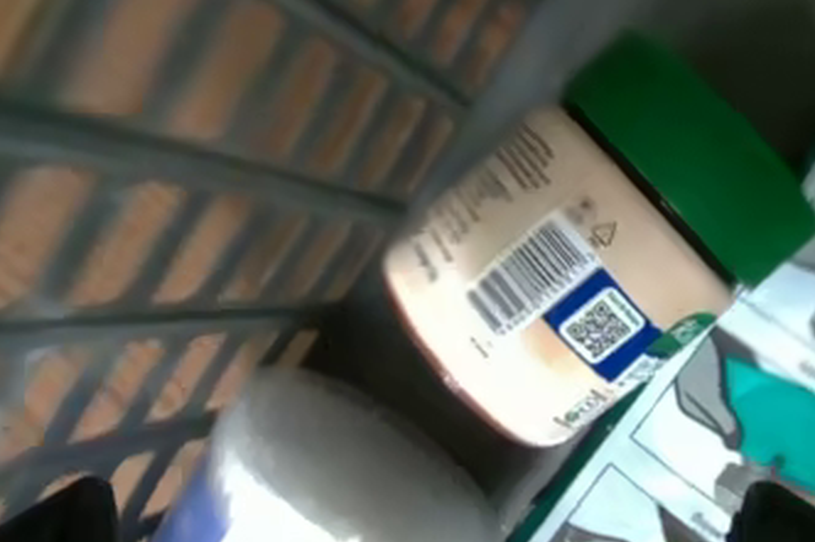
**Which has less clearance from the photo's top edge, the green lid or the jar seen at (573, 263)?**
the green lid

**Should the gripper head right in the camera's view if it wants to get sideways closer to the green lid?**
yes

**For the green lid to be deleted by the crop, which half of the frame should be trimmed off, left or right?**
right

